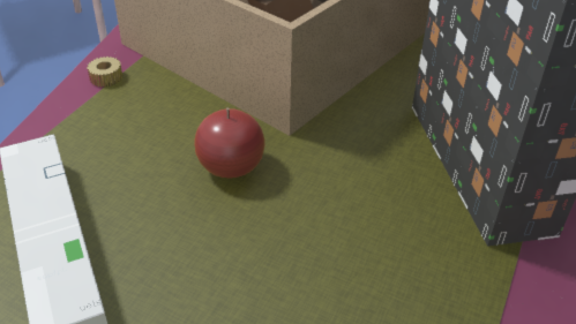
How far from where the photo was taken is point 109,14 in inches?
99.42

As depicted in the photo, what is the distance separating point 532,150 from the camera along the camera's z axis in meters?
0.460

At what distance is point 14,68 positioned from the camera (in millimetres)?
2229

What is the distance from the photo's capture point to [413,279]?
1.645 ft

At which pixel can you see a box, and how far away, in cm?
(543, 10), 40.3 cm

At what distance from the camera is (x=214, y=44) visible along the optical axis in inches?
24.72

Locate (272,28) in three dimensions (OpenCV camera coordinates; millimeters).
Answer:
(-14, -119, 559)

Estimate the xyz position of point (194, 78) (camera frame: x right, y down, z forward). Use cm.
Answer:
(-10.2, -9.0, 68.3)

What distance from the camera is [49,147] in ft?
1.807

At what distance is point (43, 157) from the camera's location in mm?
541

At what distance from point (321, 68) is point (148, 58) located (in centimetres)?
22.4

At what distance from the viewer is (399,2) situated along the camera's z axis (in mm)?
684
